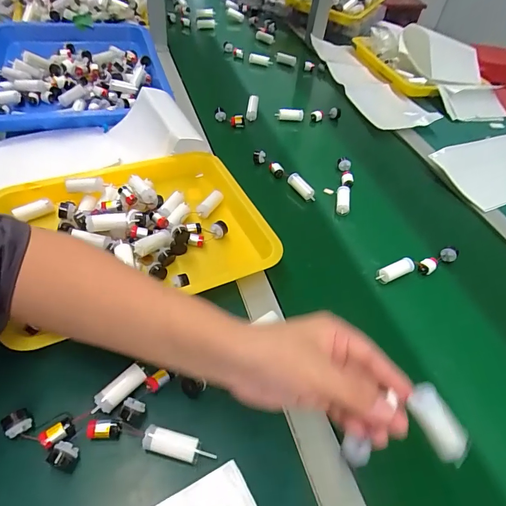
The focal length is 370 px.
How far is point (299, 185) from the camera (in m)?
0.603
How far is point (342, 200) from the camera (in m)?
0.595
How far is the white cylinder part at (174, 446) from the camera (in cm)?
33.5
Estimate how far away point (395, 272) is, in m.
0.507
